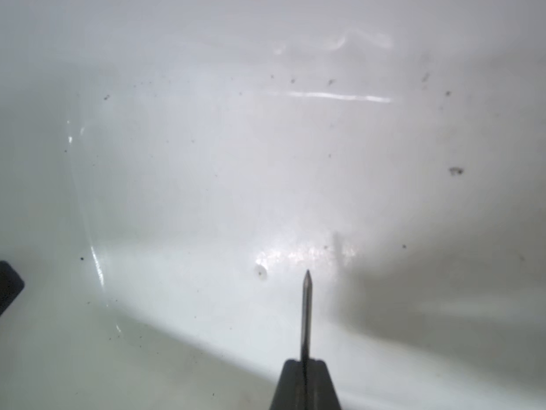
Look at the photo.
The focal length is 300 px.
[request] Is the surface at 397,101 further away from the camera than the surface at 270,201? (Y/N)
[reply] N
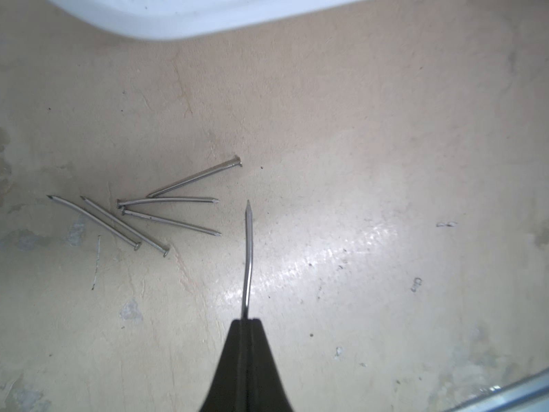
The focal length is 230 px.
[request] Is the surface at 481,381 further away from the camera than the white storage box seen at 201,18? (Y/N)
[reply] Y
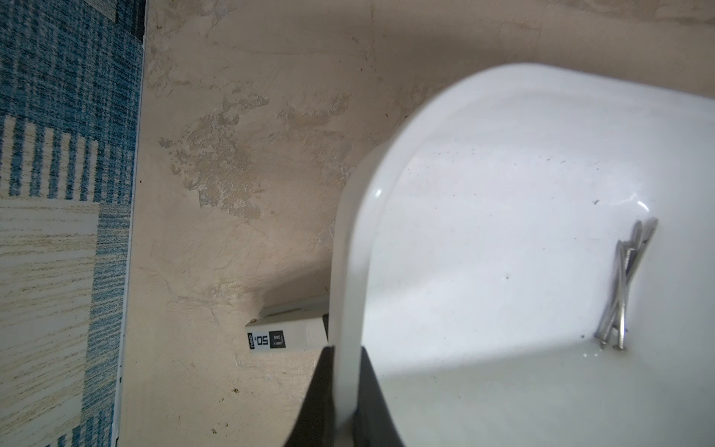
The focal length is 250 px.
[request] Is the storage box seen at 484,232 further away from the camera than the surface at 61,330? (Y/N)
[reply] N
